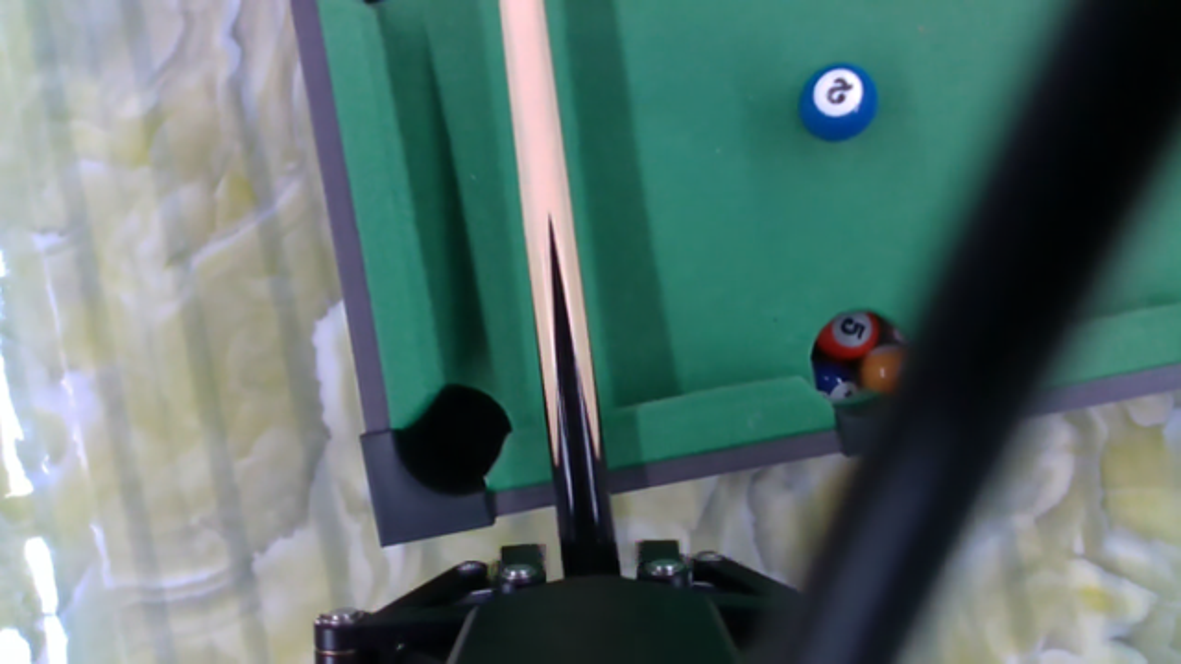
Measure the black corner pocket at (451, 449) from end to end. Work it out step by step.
Physical span ~ 3.9 cm
Edges: (420, 480), (498, 404)
Span in pixels = sqrt((498 - 420)**2 + (480 - 404)**2) = 109 px
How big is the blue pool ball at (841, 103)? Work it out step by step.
Physical span ~ 2.4 cm
Edges: (799, 103), (877, 103)
Span in pixels = 877 - 799 = 78 px
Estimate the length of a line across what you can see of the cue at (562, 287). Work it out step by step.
Physical span ~ 1.6 cm
Edges: (532, 291), (581, 285)
Span in pixels = sqrt((581 - 532)**2 + (291 - 285)**2) = 49 px
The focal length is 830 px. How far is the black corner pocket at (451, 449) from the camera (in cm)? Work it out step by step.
Distance from the camera = focal length * physical span / span in pixels = 830 * 3.9 / 109 = 29.7 cm
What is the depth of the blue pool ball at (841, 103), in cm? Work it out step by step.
Distance from the camera = focal length * physical span / span in pixels = 830 * 2.4 / 78 = 25.5 cm
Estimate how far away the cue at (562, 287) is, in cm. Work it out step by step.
Distance from the camera = focal length * physical span / span in pixels = 830 * 1.6 / 49 = 27.1 cm
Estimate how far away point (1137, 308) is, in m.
0.29
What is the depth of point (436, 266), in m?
0.29
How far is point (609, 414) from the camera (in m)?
0.28
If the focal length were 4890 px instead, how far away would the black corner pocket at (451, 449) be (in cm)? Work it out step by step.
Distance from the camera = focal length * physical span / span in pixels = 4890 * 3.9 / 109 = 175.0 cm
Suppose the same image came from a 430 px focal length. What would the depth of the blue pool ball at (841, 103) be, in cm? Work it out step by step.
Distance from the camera = focal length * physical span / span in pixels = 430 * 2.4 / 78 = 13.2 cm
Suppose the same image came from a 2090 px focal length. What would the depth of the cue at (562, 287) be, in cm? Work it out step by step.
Distance from the camera = focal length * physical span / span in pixels = 2090 * 1.6 / 49 = 68.2 cm
